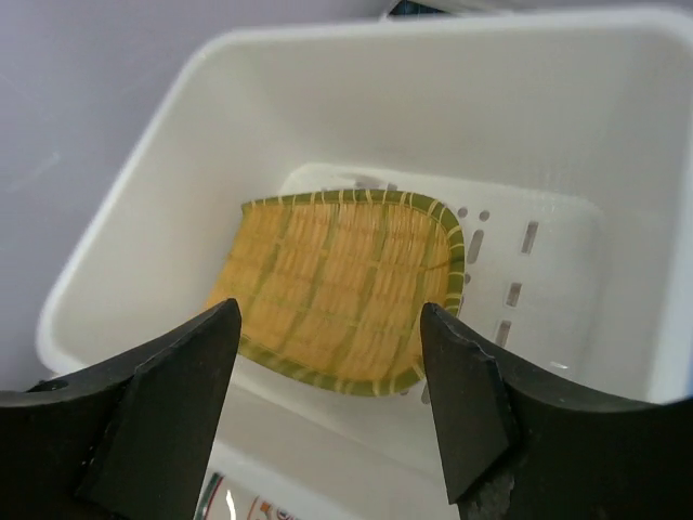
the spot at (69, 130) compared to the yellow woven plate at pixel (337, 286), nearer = The yellow woven plate at pixel (337, 286)
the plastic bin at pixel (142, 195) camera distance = 33 centimeters
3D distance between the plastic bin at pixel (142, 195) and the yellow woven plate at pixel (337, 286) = 17 centimeters
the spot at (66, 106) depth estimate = 39 centimeters
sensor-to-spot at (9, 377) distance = 51 centimeters
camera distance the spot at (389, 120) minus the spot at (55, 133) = -6 centimeters
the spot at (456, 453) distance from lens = 10 centimeters
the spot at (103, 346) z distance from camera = 30 centimeters
